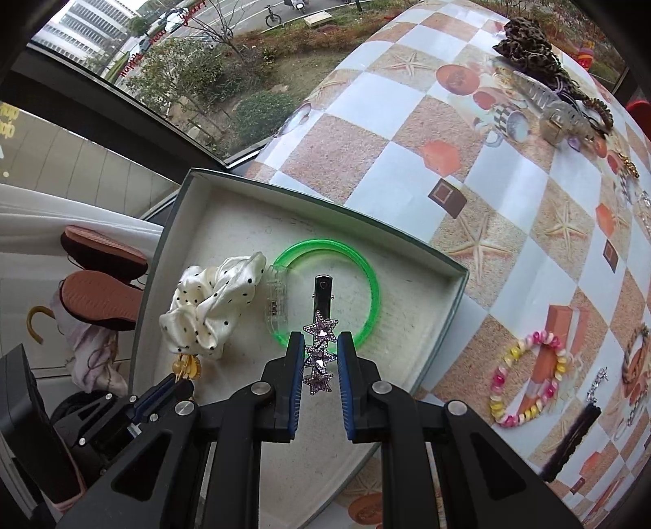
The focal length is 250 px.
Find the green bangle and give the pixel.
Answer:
(366, 277)

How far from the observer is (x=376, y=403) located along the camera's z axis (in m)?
0.072

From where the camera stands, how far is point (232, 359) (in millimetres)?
183

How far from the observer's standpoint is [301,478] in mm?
161

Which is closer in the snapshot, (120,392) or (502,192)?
(502,192)

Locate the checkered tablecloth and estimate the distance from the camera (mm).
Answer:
(467, 162), 148 mm

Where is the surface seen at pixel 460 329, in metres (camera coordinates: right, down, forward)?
(0.093, 0.034, 0.144)

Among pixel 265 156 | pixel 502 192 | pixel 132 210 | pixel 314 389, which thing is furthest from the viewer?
pixel 132 210

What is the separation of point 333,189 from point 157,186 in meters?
2.495

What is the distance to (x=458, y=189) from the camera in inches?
5.90

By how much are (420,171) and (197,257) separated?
19.6 centimetres

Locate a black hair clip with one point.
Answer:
[570, 439]

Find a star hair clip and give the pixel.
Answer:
[320, 349]

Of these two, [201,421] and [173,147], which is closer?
[201,421]

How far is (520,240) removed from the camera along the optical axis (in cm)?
13.4

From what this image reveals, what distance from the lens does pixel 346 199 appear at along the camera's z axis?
0.562 feet

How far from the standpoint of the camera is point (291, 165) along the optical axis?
18.7cm

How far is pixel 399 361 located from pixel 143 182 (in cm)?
288.0

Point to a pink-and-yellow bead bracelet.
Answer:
(529, 378)

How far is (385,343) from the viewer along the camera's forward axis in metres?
0.155

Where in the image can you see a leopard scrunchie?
(525, 36)

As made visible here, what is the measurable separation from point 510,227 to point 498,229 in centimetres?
1.1

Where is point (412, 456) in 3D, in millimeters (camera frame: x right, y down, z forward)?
(23, 44, 47)
